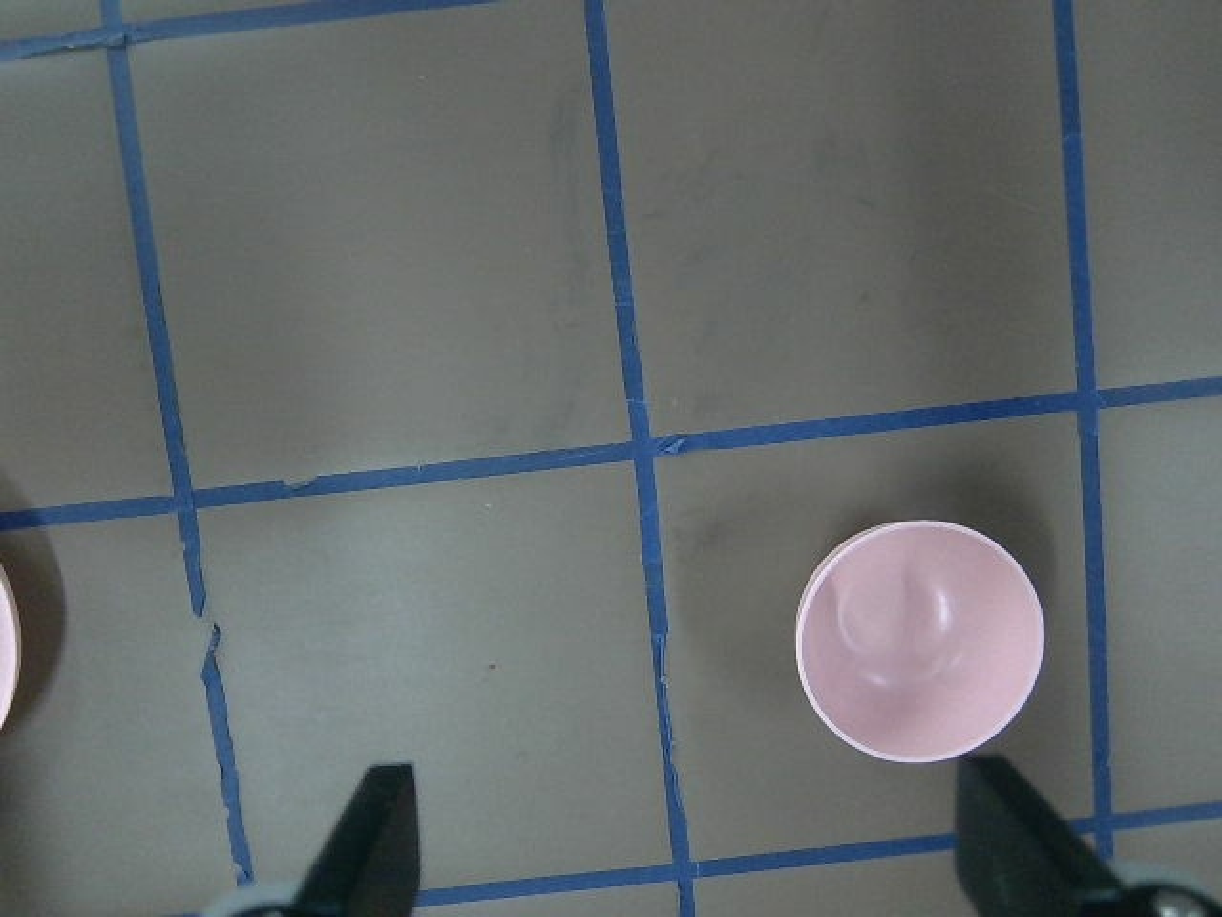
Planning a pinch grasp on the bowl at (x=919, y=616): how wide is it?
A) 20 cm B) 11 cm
B) 11 cm

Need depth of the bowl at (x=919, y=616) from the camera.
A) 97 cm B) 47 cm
B) 47 cm

